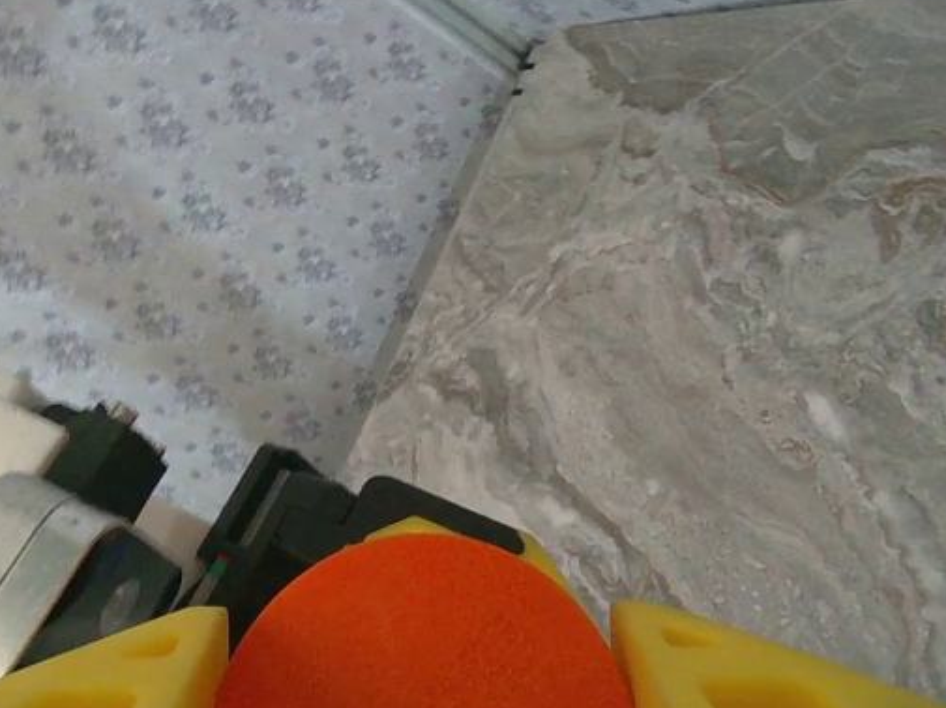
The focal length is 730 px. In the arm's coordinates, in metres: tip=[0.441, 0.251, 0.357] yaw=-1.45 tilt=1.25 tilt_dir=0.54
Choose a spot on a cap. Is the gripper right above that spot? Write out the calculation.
Cap: at (426, 675)
Where the gripper would land: (417, 643)
Error right in the image ~ 0.006 m
Error up in the image ~ -0.006 m
Image right, in the arm's axes = (cos(yaw), sin(yaw)) = (cos(-1.45), sin(-1.45)) = (0.121, -0.993)
Image up, in the arm's axes = (-sin(yaw), cos(yaw)) = (0.993, 0.121)
Move = error right * image right + error up * image up = 0.006 * (0.121, -0.993) + (-0.006) * (0.993, 0.121) = (-0.005, -0.007) m
New position = tip + move = (0.441, 0.251) + (-0.005, -0.007) = (0.436, 0.244) m
Length of the move = sqrt((-0.005)**2 + (-0.007)**2) = 0.009 m
Lined up (within 0.02 m)? 0.009 < 0.02, so yes
